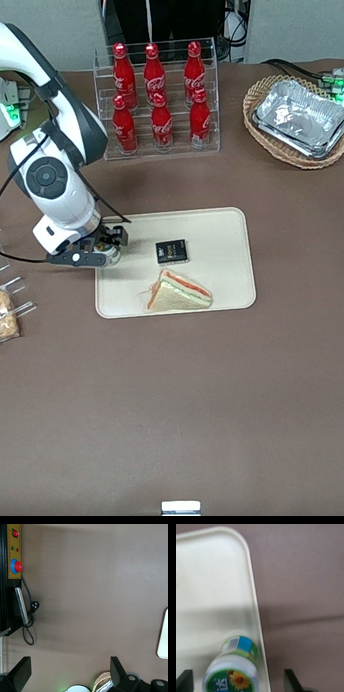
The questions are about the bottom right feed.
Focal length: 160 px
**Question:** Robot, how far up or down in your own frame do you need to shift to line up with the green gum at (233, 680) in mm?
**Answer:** Offset is 5 mm down.

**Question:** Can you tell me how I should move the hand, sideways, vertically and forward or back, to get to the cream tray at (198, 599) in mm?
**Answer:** Go 60 mm left, 67 mm up and 71 mm forward.

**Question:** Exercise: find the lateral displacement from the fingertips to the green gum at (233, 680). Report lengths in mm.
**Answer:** Something like 5 mm left.

